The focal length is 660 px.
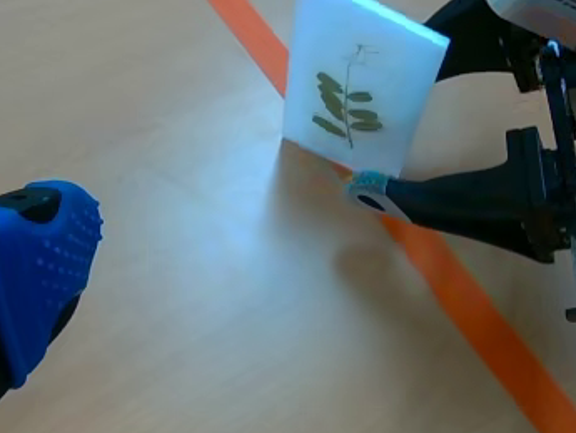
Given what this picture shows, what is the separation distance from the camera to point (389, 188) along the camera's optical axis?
0.837 feet

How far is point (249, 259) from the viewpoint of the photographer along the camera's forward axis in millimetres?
280

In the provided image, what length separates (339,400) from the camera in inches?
10.14

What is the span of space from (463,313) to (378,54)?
0.117m

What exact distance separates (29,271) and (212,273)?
179 millimetres

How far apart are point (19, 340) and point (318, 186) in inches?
8.30

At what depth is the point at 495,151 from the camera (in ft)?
1.037

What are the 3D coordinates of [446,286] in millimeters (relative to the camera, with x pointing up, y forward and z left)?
(-30, 282, -68)

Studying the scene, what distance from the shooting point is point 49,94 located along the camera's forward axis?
1.010 ft

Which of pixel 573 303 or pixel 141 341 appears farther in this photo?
pixel 573 303

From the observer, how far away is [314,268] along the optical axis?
28.1 centimetres

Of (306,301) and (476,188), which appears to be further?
(306,301)

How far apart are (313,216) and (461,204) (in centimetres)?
7.9

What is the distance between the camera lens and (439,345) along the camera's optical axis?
10.65 inches

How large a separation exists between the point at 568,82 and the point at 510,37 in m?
0.036

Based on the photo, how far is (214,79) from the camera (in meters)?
0.320

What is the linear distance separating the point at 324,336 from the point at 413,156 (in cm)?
9.9

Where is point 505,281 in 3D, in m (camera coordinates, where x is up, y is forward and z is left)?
(-0.028, 0.286, -0.095)

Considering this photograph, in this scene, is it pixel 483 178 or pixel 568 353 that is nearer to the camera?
pixel 483 178

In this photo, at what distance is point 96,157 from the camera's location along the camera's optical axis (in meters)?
0.295

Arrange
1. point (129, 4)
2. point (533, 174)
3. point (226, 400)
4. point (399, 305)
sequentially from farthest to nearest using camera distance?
point (129, 4) → point (399, 305) → point (226, 400) → point (533, 174)

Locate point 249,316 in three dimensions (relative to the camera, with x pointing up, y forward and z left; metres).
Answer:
(-0.040, 0.269, 0.015)

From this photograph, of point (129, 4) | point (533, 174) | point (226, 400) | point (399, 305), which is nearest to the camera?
point (533, 174)
